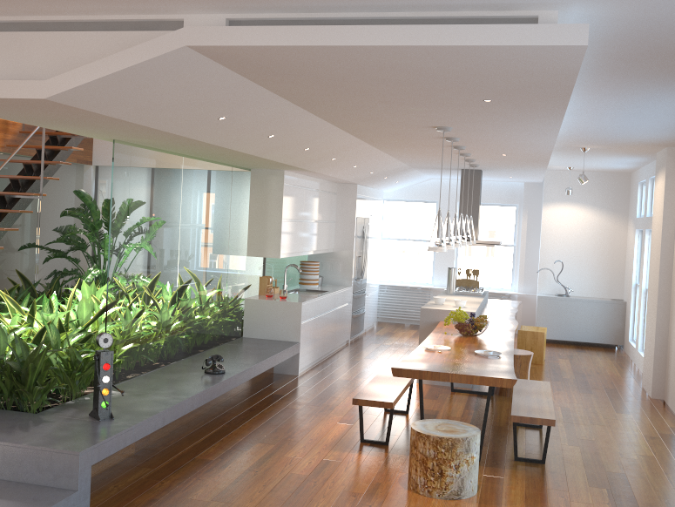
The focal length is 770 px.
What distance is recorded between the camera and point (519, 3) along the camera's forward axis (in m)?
3.26

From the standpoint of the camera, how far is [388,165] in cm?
979

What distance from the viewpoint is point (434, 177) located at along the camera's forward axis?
41.6 feet

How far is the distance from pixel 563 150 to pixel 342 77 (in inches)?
220

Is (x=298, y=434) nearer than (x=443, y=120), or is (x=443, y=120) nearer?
(x=443, y=120)

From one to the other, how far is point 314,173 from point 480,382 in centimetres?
419

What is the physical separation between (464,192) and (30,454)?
7.26 metres

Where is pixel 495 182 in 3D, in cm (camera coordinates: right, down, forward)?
(266, -120, 1300)

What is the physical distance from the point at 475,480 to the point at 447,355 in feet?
4.36

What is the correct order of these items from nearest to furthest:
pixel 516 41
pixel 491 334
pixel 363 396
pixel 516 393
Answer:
1. pixel 516 41
2. pixel 363 396
3. pixel 516 393
4. pixel 491 334

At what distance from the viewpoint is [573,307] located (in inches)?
466

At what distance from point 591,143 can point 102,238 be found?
18.4 ft

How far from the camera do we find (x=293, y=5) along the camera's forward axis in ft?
11.4

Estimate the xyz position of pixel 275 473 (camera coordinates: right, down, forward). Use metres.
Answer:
(-0.42, 1.50, 5.30)

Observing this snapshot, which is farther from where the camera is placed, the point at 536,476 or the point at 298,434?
the point at 298,434

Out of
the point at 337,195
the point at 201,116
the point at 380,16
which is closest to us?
the point at 380,16

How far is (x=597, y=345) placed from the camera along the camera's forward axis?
39.4 ft

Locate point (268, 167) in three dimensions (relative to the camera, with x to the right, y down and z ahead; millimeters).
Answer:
(-739, -922, 8291)

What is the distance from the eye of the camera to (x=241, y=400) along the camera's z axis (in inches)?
288

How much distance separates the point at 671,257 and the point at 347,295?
169 inches

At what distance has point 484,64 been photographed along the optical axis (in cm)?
367

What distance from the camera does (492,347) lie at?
6.77 meters

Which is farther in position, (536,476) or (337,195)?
(337,195)
